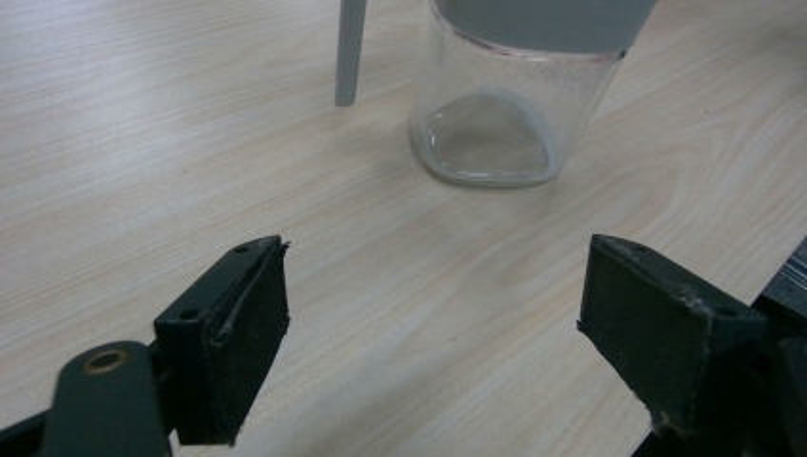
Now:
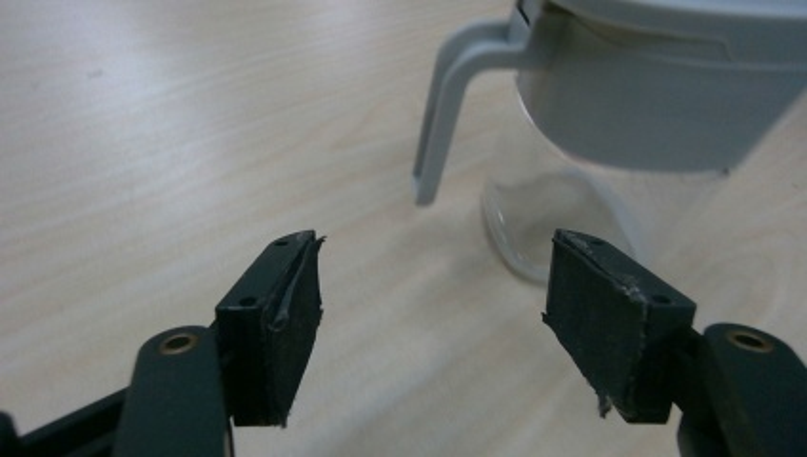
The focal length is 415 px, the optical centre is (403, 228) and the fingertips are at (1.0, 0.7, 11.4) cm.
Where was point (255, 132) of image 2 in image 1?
[188, 49]
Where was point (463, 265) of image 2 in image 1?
[385, 168]
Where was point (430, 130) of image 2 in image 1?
[347, 39]
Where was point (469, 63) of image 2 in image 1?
out of view
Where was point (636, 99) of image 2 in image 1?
out of view
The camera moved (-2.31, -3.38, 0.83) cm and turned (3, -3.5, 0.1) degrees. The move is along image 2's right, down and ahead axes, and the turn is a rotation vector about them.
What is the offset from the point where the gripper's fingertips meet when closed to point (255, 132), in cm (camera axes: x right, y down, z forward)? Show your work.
In image 1: (188, 49)
Lens distortion: small
Without the rotation = (188, 49) rotated by (-3, 3.5, -0.1) degrees = (223, 79)
Disparity in y = 79 - 132 = -53 px
Pixels from centre = 79 - 228 = -149 px
Depth = (focal length × move down - pixels from centre × move ahead) / disparity = (415 × (-3.38) - (-149) × 0.83) / (-53) = (-1402.7 - (-123.67)) / (-53) = -1279.03 / (-53) = 24.1 cm
Right of the camera = (x - centre x) × depth / focal length = (255 - 403) × 24.1 / 415 = -8.6 cm
Down from the camera = (y - centre y) × depth / focal length = (132 - 228) × 24.1 / 415 = -5.6 cm
Offset = (right, down, depth) - fingertips = (-8.6, -5.6, 24.1) - (1.0, 0.7, 11.4) = (-9.6, -6.3, 12.7) cm
Would closing now pinch that exact spot? no
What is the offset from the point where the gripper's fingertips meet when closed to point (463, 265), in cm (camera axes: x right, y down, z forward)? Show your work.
In image 1: (385, 168)
Lens distortion: small
Without the rotation = (385, 168) rotated by (-3, 3.5, -0.1) degrees = (410, 190)
Disparity in y = 190 - 265 = -75 px
Pixels from centre = 190 - 228 = -38 px
Depth = (focal length × move down - pixels from centre × move ahead) / disparity = (415 × (-3.38) - (-38) × 0.83) / (-75) = (-1402.7 - (-31.54)) / (-75) = -1371.16 / (-75) = 18.3 cm
Right of the camera = (x - centre x) × depth / focal length = (463 - 403) × 18.3 / 415 = 2.6 cm
Down from the camera = (y - centre y) × depth / focal length = (265 - 228) × 18.3 / 415 = 1.6 cm
Offset = (right, down, depth) - fingertips = (2.6, 1.6, 18.3) - (1.0, 0.7, 11.4) = (1.6, 0.9, 6.9) cm
Would closing now pinch that exact spot? no
